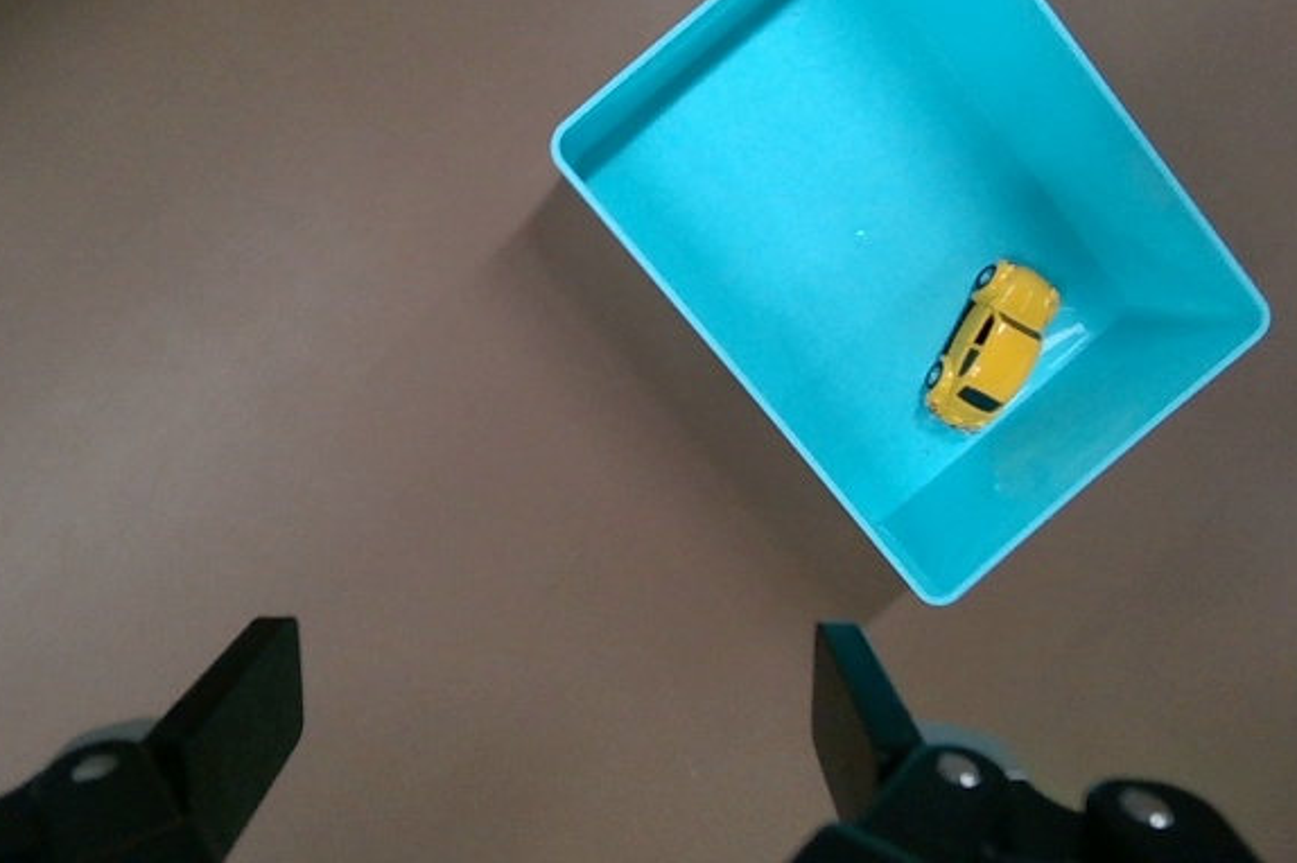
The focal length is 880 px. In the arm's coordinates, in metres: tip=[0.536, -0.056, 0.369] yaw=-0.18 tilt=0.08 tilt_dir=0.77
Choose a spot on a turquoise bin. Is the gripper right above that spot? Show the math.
Turquoise bin: at (873, 118)
Going straight down, the gripper lands at: (573, 390)
Gap right in the picture ≈ 0.184 m
Gap up in the picture ≈ 0.164 m
Picture right, in the arm's axes = (cos(yaw), sin(yaw)) = (cos(-0.18), sin(-0.18)) = (0.984, -0.179)
Picture up, in the arm's axes = (-sin(yaw), cos(yaw)) = (0.179, 0.984)
Move = gap right · picture right + gap up · picture up = 0.184 · (0.984, -0.179) + 0.164 · (0.179, 0.984) = (0.210, 0.128) m
Target = tip + move = (0.536, -0.056) + (0.210, 0.128) = (0.746, 0.072) m
Distance to move = √(0.210² + 0.128²) = 0.246 m
Lined up (within 0.02 m)? 0.246 ≥ 0.02, so no
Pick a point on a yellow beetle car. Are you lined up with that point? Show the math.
Yellow beetle car: at (984, 367)
Going straight down, the gripper lands at: (573, 390)
Gap right in the picture ≈ 0.241 m
Gap up in the picture ≈ 0.013 m
Picture right, in the arm's axes = (cos(yaw), sin(yaw)) = (cos(-0.18), sin(-0.18)) = (0.984, -0.179)
Picture up, in the arm's axes = (-sin(yaw), cos(yaw)) = (0.179, 0.984)
Move = gap right · picture right + gap up · picture up = 0.241 · (0.984, -0.179) + 0.013 · (0.179, 0.984) = (0.239, -0.030) m
Target = tip + move = (0.536, -0.056) + (0.239, -0.030) = (0.775, -0.086) m
Distance to move = √(0.239² + (-0.030)²) = 0.241 m
Lined up (within 0.02 m)? 0.241 ≥ 0.02, so no
